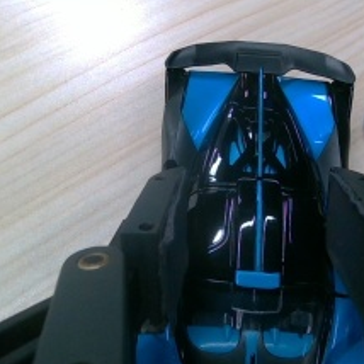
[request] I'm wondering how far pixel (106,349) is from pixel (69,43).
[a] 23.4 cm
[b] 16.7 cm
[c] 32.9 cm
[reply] b
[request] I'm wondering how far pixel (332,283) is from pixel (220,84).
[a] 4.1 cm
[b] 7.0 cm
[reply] b
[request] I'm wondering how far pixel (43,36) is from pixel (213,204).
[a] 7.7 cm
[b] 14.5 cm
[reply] b
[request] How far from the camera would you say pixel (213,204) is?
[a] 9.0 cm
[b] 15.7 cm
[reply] a
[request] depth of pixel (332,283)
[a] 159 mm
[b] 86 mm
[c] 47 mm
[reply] b
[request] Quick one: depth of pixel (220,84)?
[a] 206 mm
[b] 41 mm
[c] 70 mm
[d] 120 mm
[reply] d
